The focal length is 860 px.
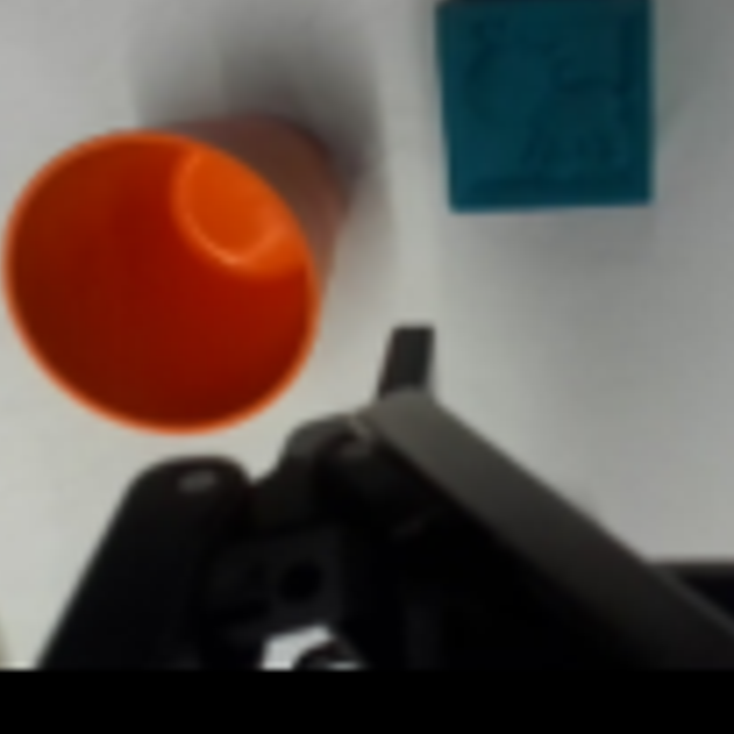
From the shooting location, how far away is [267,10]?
10.07 inches

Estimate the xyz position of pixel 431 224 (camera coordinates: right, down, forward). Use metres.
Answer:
(0.020, -0.046, 0.275)

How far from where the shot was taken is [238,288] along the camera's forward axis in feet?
0.933

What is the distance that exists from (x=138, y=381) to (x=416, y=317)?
0.300 feet

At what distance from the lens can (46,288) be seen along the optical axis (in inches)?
9.12

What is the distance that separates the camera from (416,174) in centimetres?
26.9

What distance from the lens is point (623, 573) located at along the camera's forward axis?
79 millimetres

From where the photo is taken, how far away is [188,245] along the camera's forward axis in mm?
285

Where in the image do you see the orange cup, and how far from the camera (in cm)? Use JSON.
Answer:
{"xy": [160, 274], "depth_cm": 27.3}

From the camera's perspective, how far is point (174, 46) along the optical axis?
26.6 centimetres

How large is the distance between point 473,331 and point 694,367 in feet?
0.246

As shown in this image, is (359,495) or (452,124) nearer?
(359,495)

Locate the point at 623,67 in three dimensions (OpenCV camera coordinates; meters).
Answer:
(0.063, -0.074, 0.201)

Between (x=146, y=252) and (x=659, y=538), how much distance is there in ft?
0.652

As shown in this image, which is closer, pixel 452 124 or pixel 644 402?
pixel 452 124

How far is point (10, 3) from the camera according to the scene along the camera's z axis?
10.59 inches

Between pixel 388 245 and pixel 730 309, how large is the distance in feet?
0.374
